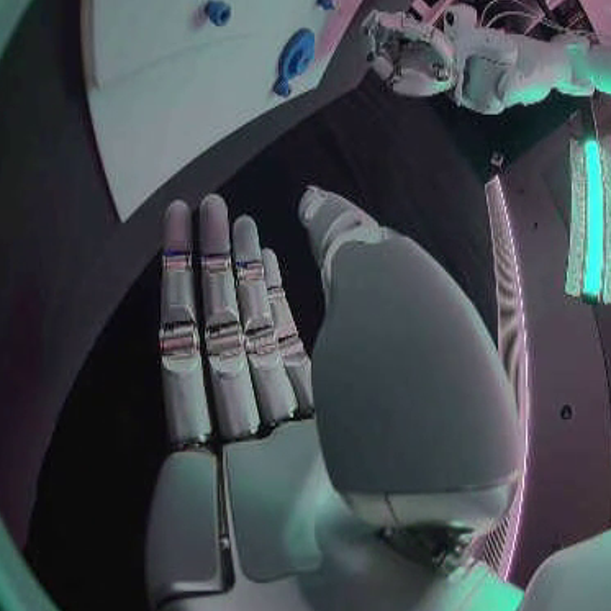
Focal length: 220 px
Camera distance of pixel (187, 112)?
About 15.4 cm
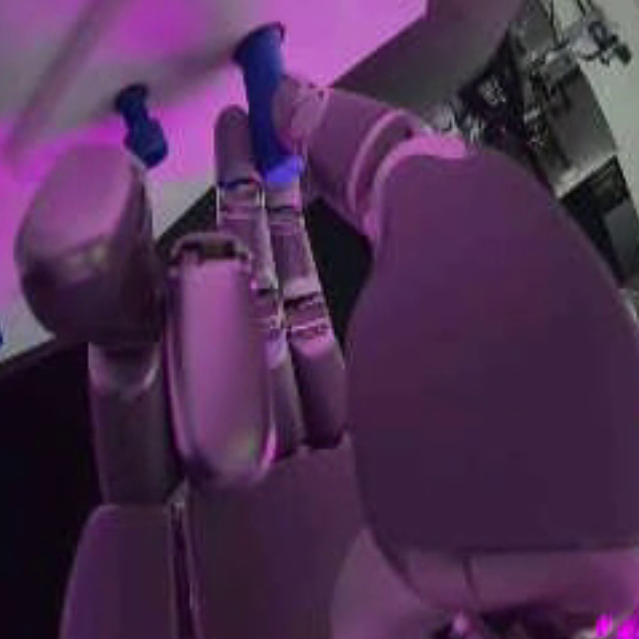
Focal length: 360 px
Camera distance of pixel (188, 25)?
About 8.9 cm
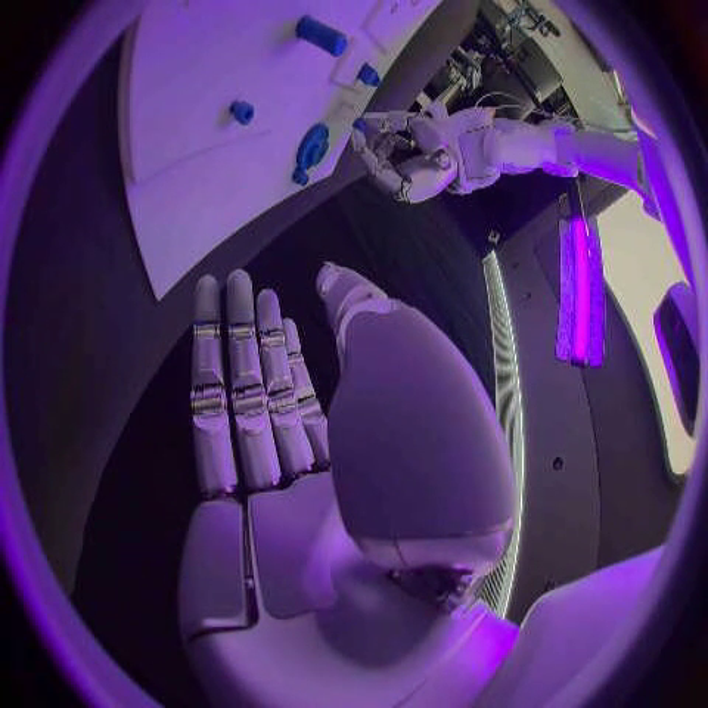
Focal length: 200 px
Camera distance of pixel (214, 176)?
About 12.7 cm
